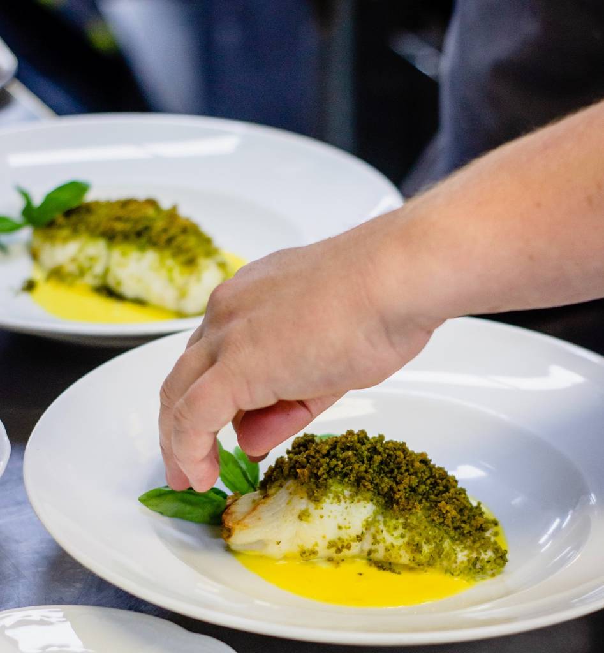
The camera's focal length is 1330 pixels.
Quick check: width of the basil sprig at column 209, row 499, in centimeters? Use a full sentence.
For the basil sprig at column 209, row 499, the width is 3.6 cm.
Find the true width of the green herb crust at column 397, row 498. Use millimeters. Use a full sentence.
The green herb crust at column 397, row 498 measures 53 mm across.
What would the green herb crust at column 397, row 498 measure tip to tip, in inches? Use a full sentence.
The longest visible dimension of the green herb crust at column 397, row 498 is 4.3 in.
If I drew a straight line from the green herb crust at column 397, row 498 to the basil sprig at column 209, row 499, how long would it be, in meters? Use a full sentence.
The basil sprig at column 209, row 499 lies at a distance from the green herb crust at column 397, row 498 of about 0.085 m.
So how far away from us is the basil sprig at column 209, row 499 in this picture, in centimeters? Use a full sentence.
The distance between the lens and the basil sprig at column 209, row 499 is 60.6 cm.
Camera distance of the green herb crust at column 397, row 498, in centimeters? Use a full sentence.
The camera sees the green herb crust at column 397, row 498 at a depth of 59.9 cm.
